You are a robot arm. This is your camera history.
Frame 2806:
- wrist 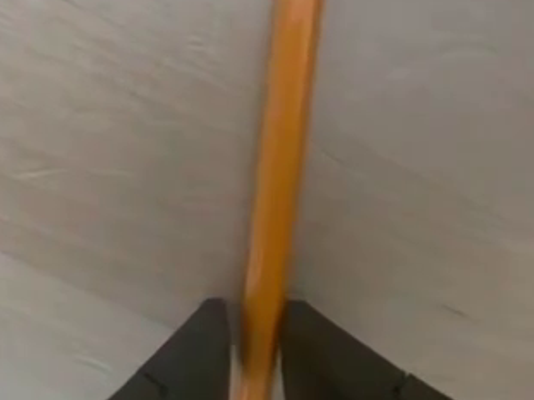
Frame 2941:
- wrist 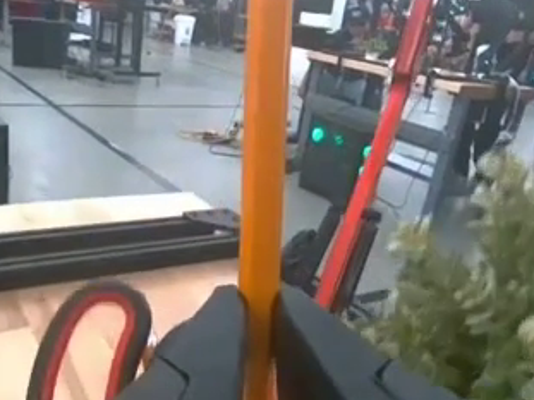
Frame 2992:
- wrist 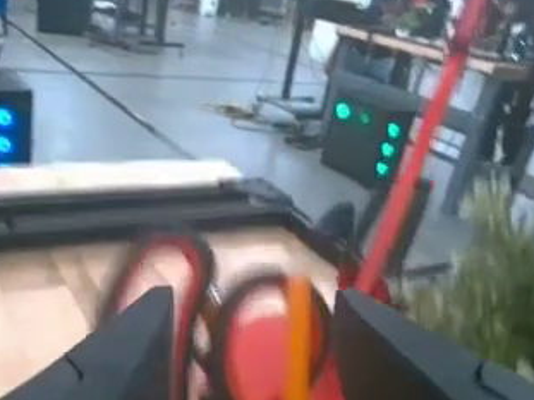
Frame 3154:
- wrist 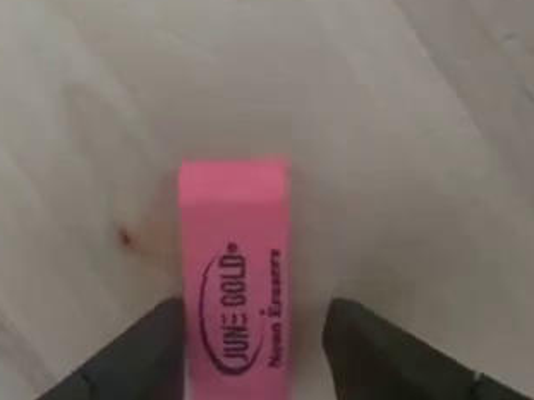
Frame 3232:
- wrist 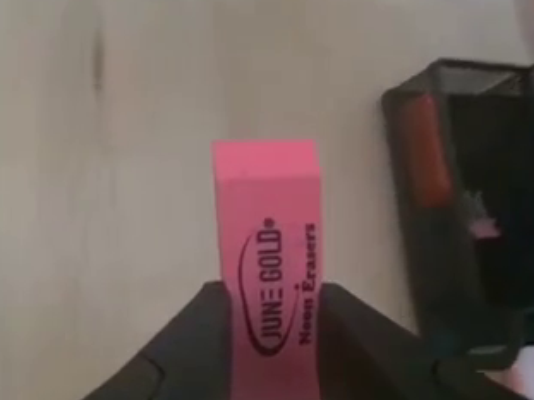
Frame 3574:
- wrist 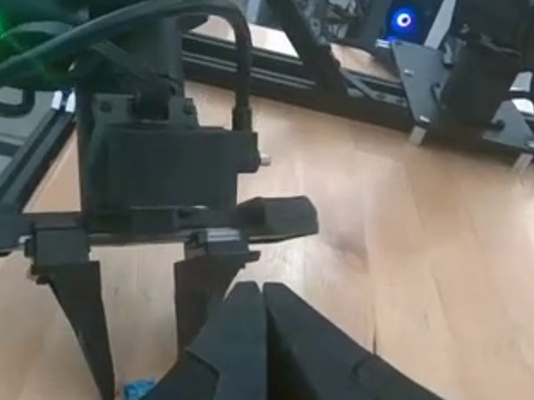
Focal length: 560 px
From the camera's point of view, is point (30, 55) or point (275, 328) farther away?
point (30, 55)
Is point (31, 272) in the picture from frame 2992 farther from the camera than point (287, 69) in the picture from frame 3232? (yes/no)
yes
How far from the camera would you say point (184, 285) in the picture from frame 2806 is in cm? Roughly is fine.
10 cm
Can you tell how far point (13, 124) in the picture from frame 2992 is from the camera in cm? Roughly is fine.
229 cm
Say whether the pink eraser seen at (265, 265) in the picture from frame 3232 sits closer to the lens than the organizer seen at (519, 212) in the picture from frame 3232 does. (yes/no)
yes
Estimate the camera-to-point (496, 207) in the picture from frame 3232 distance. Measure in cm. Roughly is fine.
28 cm
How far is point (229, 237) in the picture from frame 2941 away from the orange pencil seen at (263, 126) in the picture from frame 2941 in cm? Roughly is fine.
48 cm
